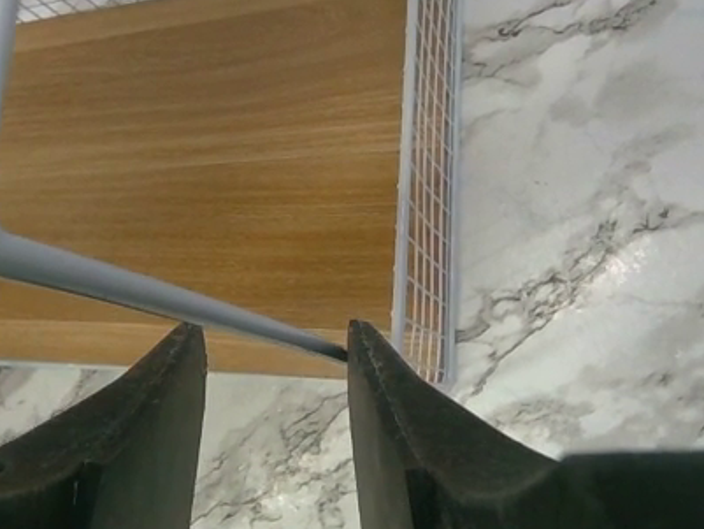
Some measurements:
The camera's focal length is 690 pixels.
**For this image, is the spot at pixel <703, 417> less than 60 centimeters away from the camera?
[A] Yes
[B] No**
[A]

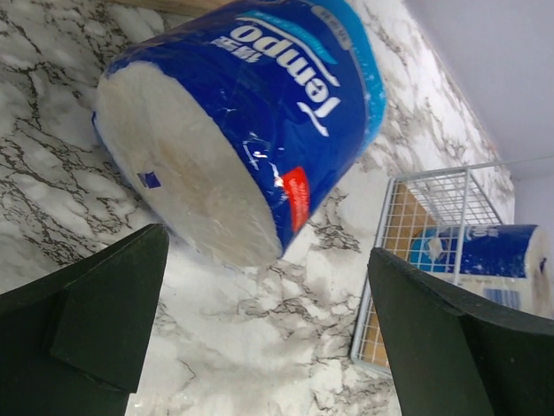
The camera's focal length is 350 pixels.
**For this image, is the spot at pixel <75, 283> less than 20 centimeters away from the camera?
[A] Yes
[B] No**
[A]

